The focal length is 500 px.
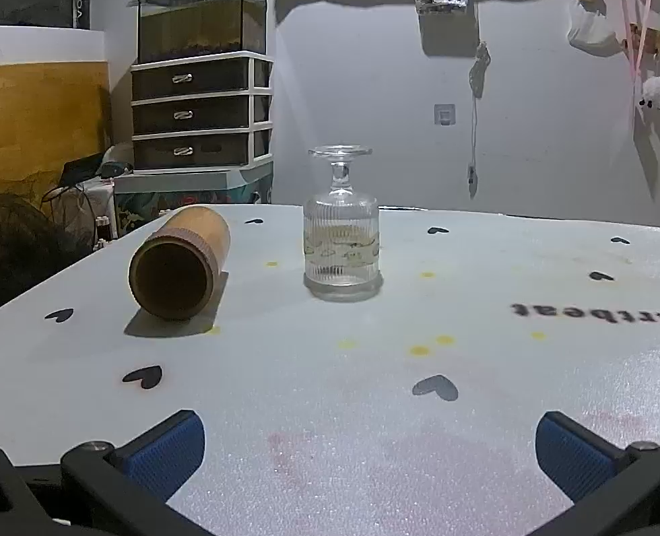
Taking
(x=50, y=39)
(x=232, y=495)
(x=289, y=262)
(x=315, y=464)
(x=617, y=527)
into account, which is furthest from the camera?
(x=50, y=39)

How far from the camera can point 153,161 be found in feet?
3.917

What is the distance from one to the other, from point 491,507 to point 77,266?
0.513 meters

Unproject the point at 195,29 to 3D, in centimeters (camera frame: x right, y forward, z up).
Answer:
(-34.1, 112.1, 59.2)

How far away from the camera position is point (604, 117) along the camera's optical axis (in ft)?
3.673

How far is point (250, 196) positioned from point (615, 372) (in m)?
1.021

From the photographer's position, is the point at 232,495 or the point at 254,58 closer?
the point at 232,495

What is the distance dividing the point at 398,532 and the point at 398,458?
0.050m

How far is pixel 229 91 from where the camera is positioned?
1.103m

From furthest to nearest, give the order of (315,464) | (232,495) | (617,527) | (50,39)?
(50,39)
(315,464)
(232,495)
(617,527)

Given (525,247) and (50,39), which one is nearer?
(525,247)

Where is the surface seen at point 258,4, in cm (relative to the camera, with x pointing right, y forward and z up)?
(-19.3, 115.8, 67.7)

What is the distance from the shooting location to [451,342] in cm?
35.0

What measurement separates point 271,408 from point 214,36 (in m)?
1.079

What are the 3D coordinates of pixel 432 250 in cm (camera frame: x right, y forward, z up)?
(11.3, 55.3, 2.0)

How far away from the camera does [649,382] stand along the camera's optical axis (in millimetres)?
280

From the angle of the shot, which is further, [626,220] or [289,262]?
[626,220]

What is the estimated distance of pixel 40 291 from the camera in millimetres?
465

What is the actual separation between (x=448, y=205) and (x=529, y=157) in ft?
0.827

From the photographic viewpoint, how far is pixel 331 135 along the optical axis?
4.280 ft

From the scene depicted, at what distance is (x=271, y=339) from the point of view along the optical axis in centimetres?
36.0

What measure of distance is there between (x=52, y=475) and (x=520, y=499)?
0.194 metres

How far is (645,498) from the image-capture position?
0.067m
